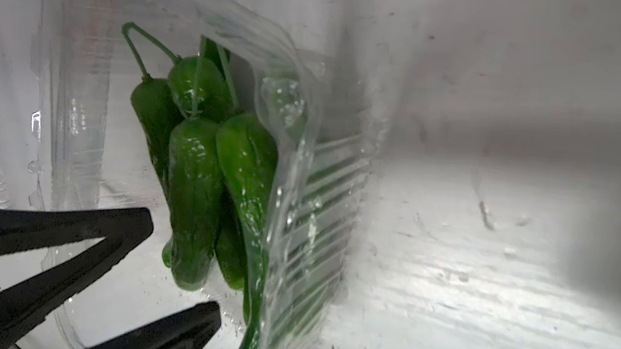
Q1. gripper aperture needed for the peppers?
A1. Approximately 2.0 cm.

